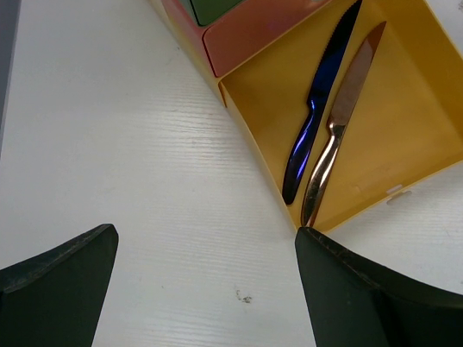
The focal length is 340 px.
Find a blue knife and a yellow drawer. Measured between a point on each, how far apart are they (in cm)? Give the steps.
Blue knife: at (312, 120), depth ≈ 33.0 cm
Yellow drawer: at (428, 95), depth ≈ 32.1 cm
Difference in the image plane ≈ 11.3 cm
Depth difference = 33.0 − 32.1 = 0.9 cm
Distance = √(difference in the image plane² + depth difference²) = √(11.3² + 0.9²) = 11.3 cm
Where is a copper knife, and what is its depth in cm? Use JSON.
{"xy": [339, 128], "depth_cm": 32.6}
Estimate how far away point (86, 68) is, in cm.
37.6
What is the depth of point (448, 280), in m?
0.304
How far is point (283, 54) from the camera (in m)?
0.342
